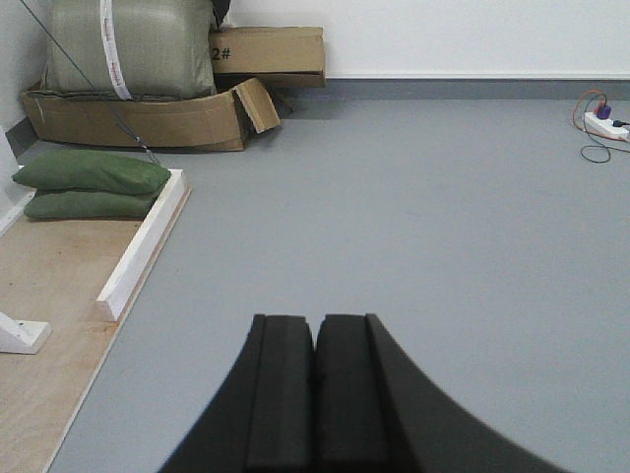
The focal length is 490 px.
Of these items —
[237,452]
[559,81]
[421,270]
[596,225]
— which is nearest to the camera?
[237,452]

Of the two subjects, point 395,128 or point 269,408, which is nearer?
point 269,408

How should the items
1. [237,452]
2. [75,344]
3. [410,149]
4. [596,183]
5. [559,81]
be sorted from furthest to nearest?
[559,81]
[410,149]
[596,183]
[75,344]
[237,452]

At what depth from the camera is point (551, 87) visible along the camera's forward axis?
238.4 cm

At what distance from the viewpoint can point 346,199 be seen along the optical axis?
5.828 feet

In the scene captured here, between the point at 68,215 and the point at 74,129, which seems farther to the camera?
the point at 74,129

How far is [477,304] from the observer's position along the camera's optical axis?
1346mm

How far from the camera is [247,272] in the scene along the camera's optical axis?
58.08 inches

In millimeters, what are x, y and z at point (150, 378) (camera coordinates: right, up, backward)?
(-396, -380, -1180)

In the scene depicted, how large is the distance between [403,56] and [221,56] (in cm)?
86.2

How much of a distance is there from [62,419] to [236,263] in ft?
2.001

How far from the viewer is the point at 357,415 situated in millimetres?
104

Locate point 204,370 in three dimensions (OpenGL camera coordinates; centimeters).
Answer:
(-27.0, -36.4, -119.5)

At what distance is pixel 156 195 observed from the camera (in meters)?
1.647

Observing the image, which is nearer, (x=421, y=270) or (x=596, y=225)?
(x=421, y=270)

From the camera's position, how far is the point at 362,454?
0.094 m

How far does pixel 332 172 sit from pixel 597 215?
93.8 centimetres

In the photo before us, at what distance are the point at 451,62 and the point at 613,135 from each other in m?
0.778

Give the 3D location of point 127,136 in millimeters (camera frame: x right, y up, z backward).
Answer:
(-789, 354, -2067)

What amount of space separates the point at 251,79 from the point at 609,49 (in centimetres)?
164.9

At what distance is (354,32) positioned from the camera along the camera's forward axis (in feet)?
7.570

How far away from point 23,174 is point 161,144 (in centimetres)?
56.5

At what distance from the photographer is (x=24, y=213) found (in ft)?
5.495
